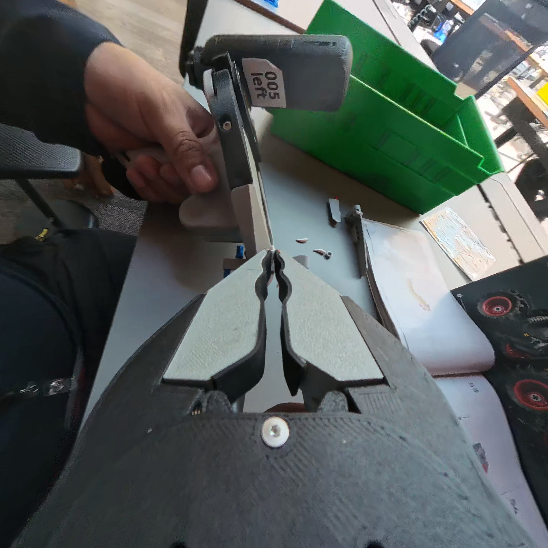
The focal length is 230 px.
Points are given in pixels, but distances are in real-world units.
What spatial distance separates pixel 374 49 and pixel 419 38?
395.1 centimetres

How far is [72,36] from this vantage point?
14.1 cm

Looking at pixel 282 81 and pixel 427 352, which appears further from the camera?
pixel 427 352

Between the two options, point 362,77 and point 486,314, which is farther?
point 362,77

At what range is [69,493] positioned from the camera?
1.74 inches

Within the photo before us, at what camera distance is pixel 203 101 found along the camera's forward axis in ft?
0.971

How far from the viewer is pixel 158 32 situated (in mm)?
1689

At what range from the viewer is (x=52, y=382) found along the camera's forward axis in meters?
0.216

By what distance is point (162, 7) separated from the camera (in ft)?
6.135

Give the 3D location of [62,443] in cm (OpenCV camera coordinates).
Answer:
(-19.5, 15.7, 21.2)

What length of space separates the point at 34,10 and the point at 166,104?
0.087 metres

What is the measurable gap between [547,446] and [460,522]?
0.972ft

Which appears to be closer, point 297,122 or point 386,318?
point 386,318

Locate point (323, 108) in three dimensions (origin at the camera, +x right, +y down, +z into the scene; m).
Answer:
(0.042, -0.140, 0.195)

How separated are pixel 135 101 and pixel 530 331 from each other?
387mm

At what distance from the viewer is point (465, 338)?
24.6 cm

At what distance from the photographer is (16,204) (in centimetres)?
87.0
